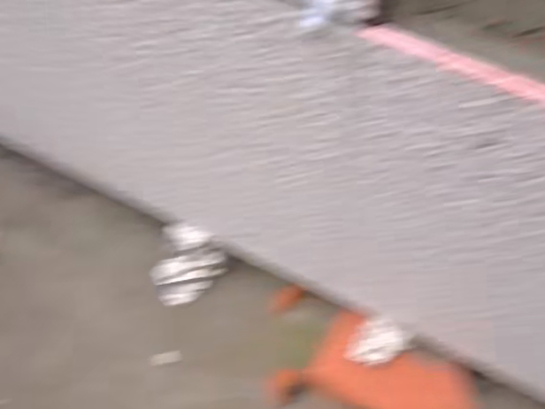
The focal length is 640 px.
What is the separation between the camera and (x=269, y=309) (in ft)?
2.010

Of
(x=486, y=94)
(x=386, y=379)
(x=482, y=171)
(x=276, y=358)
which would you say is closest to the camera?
(x=486, y=94)

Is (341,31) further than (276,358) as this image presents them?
No

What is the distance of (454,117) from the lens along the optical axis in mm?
324

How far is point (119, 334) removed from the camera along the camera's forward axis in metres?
0.614

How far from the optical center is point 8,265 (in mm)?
651

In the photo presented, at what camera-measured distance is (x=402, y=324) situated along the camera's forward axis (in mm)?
539

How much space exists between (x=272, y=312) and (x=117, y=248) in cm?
17.3

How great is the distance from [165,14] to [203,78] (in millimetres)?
48

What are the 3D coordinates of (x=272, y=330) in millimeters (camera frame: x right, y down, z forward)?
(0, 119, 605)

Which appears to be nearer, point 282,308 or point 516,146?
point 516,146

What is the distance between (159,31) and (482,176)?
0.205 metres

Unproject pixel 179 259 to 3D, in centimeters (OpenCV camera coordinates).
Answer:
(-8.9, 5.3, 61.2)

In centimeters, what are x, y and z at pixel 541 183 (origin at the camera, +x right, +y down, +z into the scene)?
(13.7, -1.1, 32.7)

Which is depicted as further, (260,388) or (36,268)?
(36,268)

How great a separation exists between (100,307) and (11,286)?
0.097 meters

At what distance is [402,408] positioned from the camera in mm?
538

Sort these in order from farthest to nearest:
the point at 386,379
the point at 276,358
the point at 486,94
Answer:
the point at 276,358 → the point at 386,379 → the point at 486,94

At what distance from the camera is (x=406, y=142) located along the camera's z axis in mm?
357

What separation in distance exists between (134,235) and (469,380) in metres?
0.347

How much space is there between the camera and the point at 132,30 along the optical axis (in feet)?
1.307

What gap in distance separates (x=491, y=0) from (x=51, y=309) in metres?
0.501

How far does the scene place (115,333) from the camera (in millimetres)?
615
